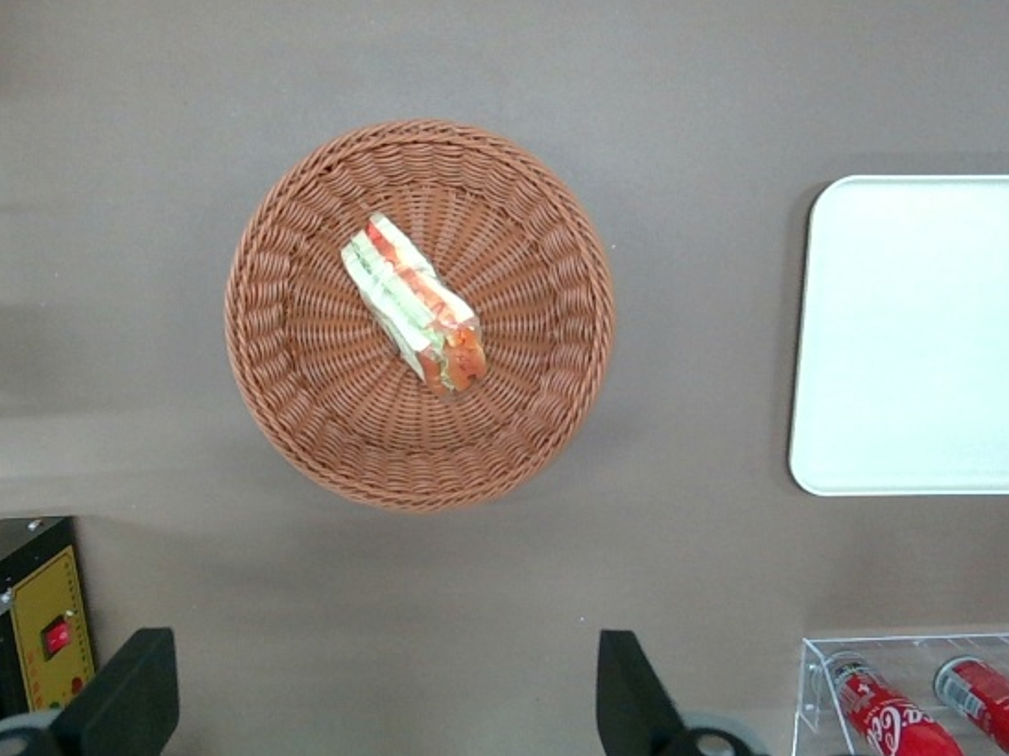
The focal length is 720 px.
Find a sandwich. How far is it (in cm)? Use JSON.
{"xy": [414, 307], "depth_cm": 48.0}
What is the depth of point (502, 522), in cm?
62.7
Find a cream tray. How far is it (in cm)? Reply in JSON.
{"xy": [919, 336], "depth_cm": 59.5}
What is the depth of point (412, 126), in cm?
51.2
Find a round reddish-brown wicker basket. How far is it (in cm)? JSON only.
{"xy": [283, 356], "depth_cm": 57.7}
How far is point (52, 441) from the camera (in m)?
0.613
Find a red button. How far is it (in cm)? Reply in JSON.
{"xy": [50, 635], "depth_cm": 56.9}
